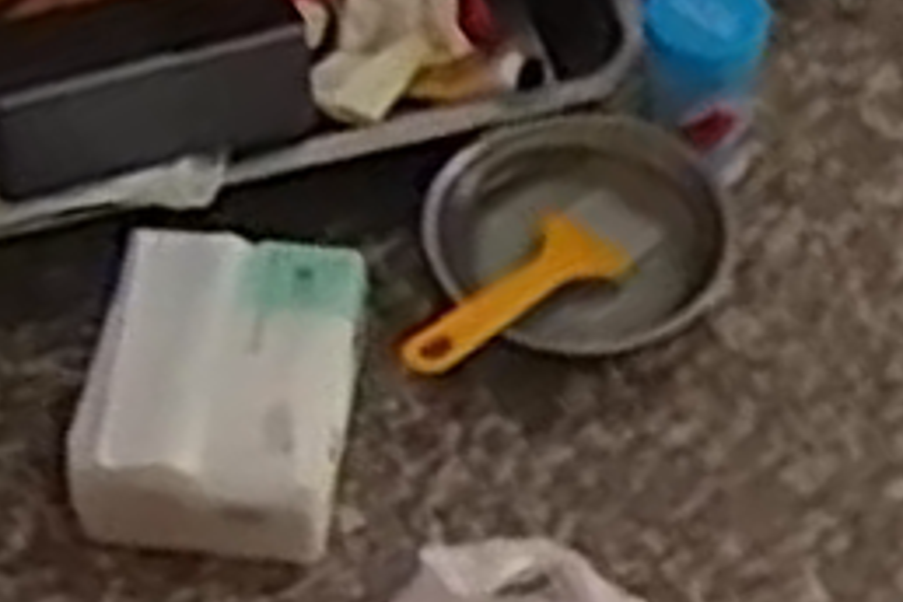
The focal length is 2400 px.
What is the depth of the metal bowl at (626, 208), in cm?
95.3
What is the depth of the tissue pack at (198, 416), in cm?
89.3
